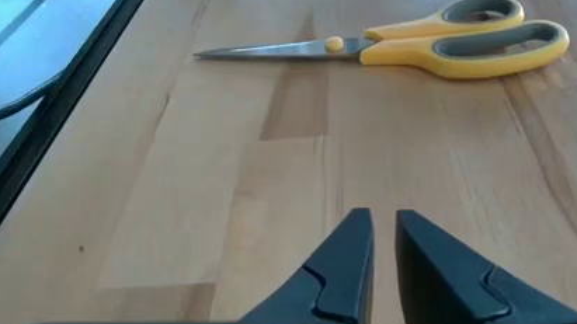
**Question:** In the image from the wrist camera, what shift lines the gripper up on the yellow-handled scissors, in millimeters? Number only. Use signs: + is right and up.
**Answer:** +43, +25

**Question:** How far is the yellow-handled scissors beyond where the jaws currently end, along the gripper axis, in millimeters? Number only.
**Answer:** 139

